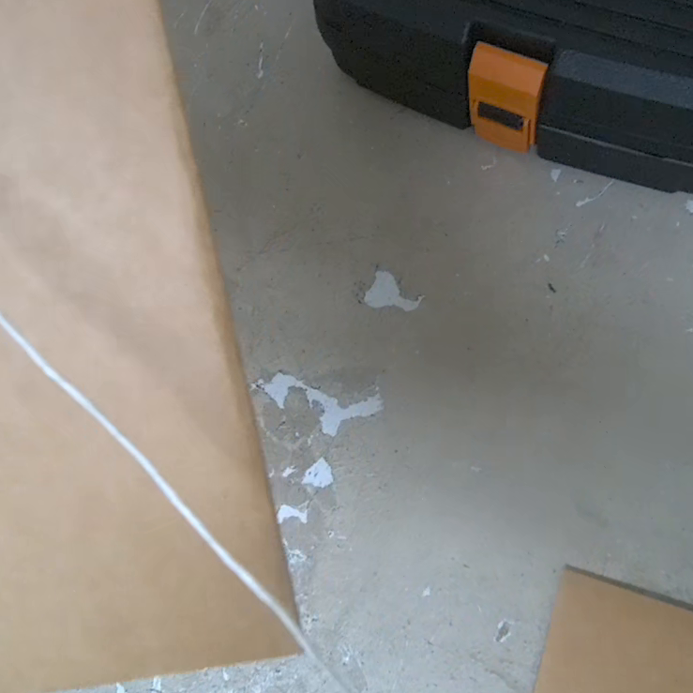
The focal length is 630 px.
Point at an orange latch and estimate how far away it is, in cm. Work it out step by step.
Position in the image: (502, 73)
Edge pixels: (494, 144), (511, 51)
Span in the image = sqrt((511 - 494)^2 + (144 - 51)^2) = 95 px
Physical span: about 4.8 cm
Distance from the camera = focal length * physical span / span in the image = 630 * 4.8 / 95 = 31.8 cm
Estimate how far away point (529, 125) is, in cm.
32.4
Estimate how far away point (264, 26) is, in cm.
40.8
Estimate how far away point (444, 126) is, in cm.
36.7
